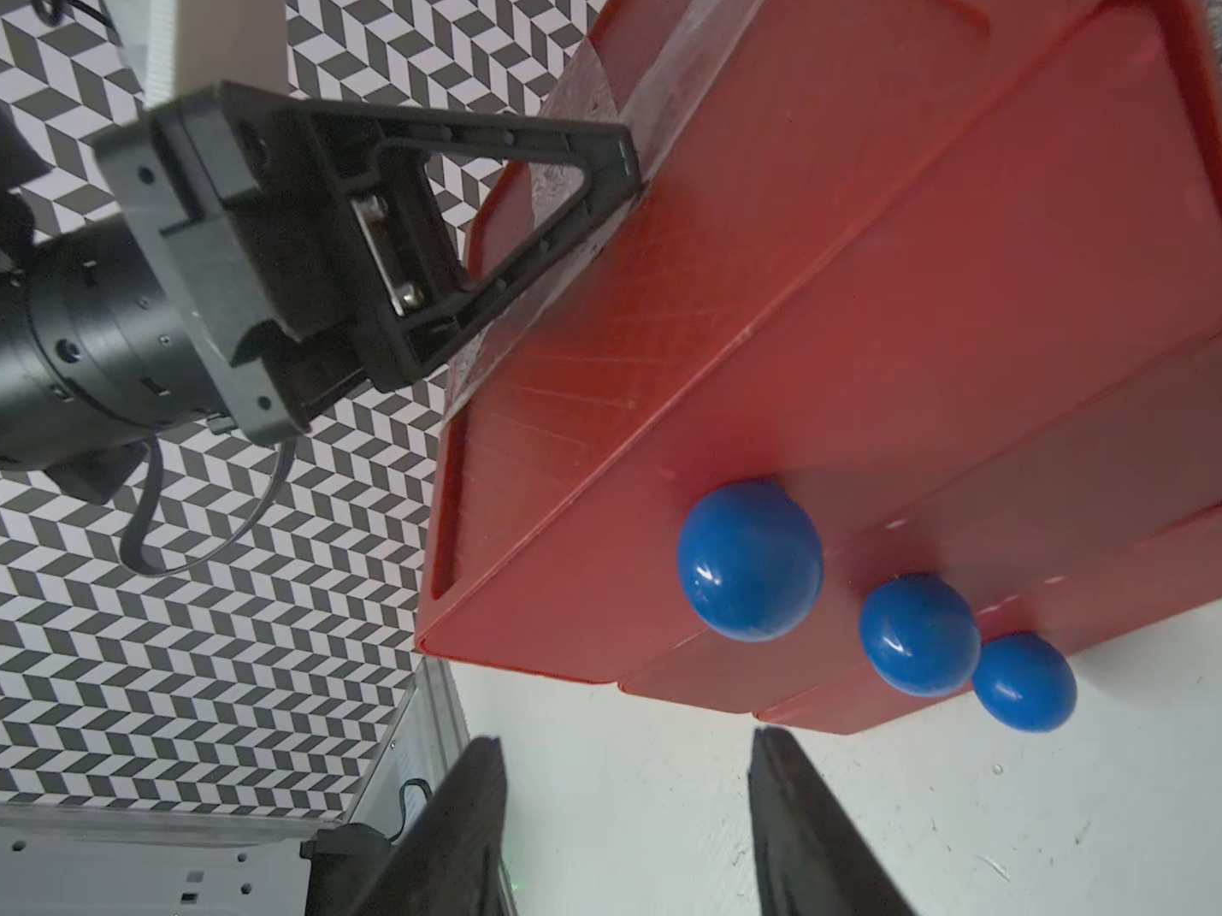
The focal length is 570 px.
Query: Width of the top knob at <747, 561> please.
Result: I'd estimate 0.029 meters.
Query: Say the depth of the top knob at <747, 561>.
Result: About 0.110 meters.
